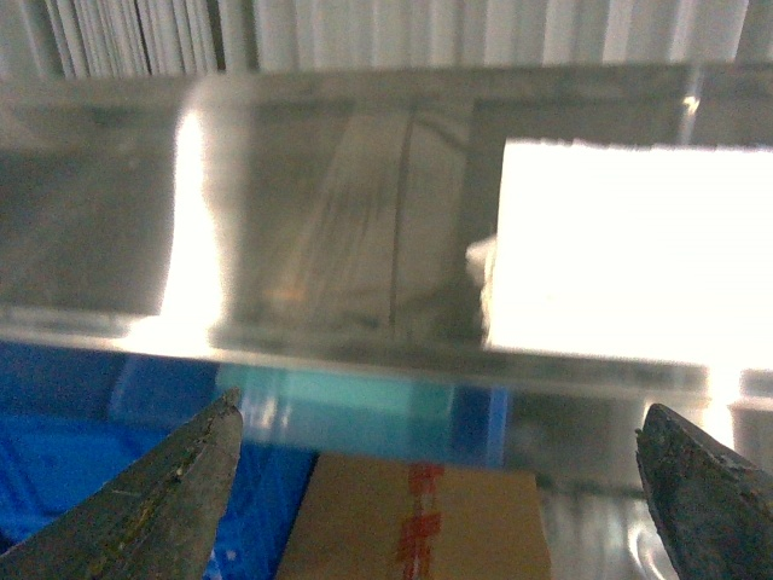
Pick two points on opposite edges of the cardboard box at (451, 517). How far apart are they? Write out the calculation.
Actual span ≈ 36.3 cm
Edge pixels: (298, 517), (539, 517)
Span in the image = 539 − 298 = 241 px
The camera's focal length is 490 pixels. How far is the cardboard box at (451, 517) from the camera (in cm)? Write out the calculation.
Depth = focal length × actual span ÷ span in the image = 490 × 36.3 ÷ 241 = 73.8 cm
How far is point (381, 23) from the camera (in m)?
1.281
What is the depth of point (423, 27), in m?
1.275
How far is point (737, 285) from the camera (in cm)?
24.2
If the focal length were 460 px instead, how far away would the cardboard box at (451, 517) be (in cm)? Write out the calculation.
Depth = focal length × actual span ÷ span in the image = 460 × 36.3 ÷ 241 = 69.3 cm
